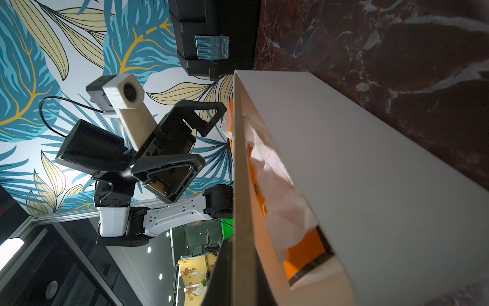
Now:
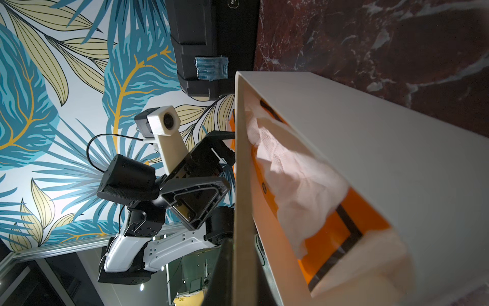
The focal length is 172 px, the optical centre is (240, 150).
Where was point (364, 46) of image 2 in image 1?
[357, 44]
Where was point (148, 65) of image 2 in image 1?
[148, 40]
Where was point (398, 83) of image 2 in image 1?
[382, 86]
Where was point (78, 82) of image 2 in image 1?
[77, 56]
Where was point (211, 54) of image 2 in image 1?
[211, 33]
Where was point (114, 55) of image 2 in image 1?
[112, 28]
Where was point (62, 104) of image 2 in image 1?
[63, 79]
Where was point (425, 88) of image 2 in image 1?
[403, 96]
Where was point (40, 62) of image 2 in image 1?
[37, 34]
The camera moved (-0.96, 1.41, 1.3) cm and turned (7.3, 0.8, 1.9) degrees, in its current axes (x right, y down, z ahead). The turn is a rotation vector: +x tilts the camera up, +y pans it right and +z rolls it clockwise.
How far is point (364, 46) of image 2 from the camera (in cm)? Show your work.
Match in image 1: (357, 44)
Lens distortion: small, but non-square pixels can throw off triangulation
Depth ≈ 14.6 cm
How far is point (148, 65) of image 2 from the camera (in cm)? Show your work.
Match in image 1: (148, 40)
Lens distortion: small, but non-square pixels can throw off triangulation
Depth ≈ 56.3 cm
